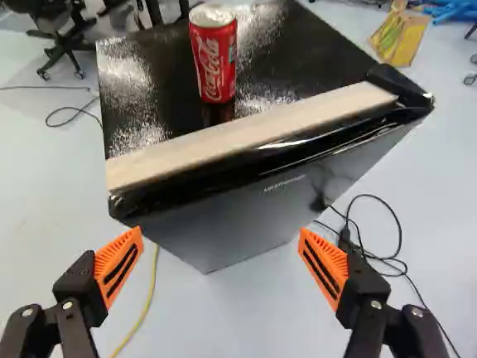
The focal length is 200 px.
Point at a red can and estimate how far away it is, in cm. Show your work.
Position in the image: (214, 58)
Endpoints: (192, 53), (236, 53)
Span in pixels = 236 - 192 = 44 px
Actual span ~ 5.7 cm
Distance from the camera = focal length * actual span / span in pixels = 200 * 5.7 / 44 = 25.9 cm
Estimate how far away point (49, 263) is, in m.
0.978
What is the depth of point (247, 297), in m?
0.882
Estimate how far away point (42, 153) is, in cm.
132.7
